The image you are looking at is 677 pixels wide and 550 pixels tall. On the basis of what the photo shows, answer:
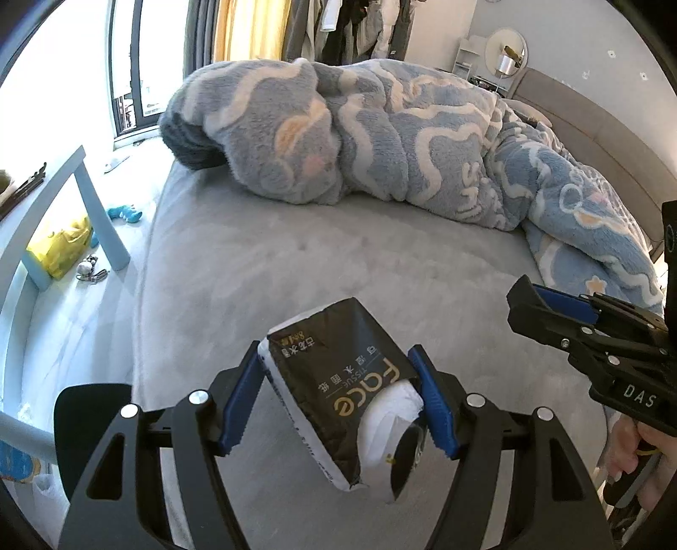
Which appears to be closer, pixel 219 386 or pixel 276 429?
pixel 219 386

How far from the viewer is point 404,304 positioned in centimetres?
20.7

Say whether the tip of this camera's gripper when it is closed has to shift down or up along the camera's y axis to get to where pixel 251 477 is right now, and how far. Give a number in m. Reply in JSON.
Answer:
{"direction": "down", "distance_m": 0.070}

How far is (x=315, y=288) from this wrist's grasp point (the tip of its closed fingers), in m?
0.074

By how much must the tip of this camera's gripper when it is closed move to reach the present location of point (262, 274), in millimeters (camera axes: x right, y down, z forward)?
(-56, -39, 65)

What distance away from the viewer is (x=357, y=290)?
207 millimetres

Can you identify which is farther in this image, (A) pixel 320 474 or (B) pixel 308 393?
(A) pixel 320 474

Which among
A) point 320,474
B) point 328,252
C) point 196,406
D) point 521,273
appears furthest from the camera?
point 521,273

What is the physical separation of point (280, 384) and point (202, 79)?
0.250m

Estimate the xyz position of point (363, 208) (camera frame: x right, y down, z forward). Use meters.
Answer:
(0.032, -0.085, 0.297)

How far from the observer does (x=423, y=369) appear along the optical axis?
0.095 meters

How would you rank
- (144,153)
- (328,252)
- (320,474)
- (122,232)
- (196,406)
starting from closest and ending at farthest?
(196,406) < (320,474) < (328,252) < (122,232) < (144,153)

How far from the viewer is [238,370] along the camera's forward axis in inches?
3.54

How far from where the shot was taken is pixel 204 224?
224mm

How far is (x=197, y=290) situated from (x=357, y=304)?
0.415ft

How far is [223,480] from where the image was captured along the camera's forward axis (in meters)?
0.099

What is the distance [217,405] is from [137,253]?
0.942 m

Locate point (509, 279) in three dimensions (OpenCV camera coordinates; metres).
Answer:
(0.213, -0.001, 0.268)

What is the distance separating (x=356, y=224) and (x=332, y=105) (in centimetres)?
13.5

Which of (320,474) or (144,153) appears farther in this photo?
(144,153)

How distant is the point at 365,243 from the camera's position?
25.3 centimetres

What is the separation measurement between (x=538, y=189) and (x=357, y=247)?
0.292 m

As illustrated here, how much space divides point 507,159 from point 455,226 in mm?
156

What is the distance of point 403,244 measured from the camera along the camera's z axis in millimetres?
266

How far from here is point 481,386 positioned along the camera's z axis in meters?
0.162

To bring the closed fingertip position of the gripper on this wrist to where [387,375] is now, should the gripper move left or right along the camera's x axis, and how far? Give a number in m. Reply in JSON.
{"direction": "right", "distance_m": 0.021}

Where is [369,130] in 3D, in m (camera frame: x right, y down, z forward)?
(0.034, -0.154, 0.236)
